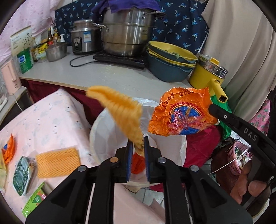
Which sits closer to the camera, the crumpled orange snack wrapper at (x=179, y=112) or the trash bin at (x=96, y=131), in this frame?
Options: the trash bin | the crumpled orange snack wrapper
the crumpled orange snack wrapper
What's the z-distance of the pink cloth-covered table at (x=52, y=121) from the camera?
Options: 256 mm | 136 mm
256 mm
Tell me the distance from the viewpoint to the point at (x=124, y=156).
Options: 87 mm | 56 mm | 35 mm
87 mm
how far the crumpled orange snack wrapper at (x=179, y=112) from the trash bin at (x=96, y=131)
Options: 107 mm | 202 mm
202 mm
